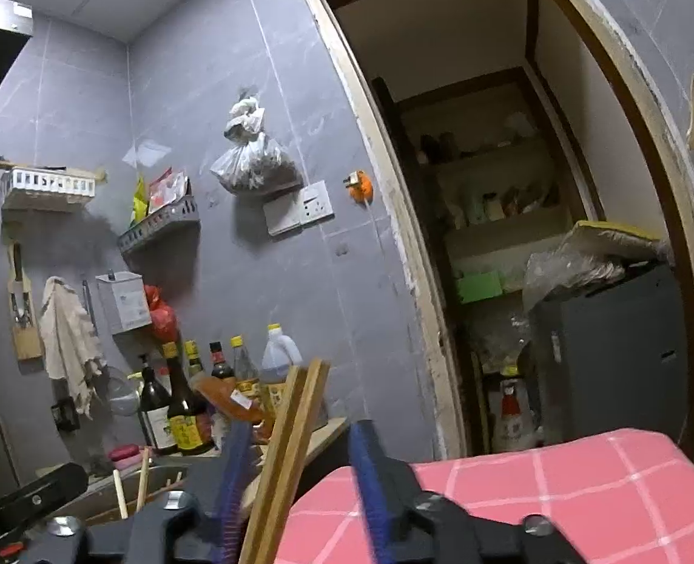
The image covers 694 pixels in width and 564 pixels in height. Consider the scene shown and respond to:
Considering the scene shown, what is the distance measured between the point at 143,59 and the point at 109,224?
741 mm

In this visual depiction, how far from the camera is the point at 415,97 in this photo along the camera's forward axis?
2.01 metres

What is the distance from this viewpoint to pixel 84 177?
772 millimetres

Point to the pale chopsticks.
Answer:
(144,481)

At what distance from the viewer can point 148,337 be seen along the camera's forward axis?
0.98 m

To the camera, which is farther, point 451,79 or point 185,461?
point 451,79

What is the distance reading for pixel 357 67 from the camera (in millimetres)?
862

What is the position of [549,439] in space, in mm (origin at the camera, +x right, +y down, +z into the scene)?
(899, 629, 1332)

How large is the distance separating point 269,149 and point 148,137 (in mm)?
574

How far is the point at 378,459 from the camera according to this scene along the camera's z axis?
10.0 cm

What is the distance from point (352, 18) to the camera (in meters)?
1.45

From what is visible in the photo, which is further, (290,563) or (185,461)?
(185,461)

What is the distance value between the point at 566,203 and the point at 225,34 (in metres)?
1.78

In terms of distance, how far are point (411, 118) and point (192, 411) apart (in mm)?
2007

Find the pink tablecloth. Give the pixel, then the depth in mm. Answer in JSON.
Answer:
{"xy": [572, 524], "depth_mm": 240}

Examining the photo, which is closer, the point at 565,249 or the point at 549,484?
the point at 549,484

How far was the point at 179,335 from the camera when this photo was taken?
101.8 cm

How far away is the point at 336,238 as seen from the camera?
855 mm

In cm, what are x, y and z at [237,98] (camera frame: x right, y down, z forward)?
(-29.2, -53.9, 95.1)

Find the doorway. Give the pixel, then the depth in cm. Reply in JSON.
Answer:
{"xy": [512, 202], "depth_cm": 191.3}
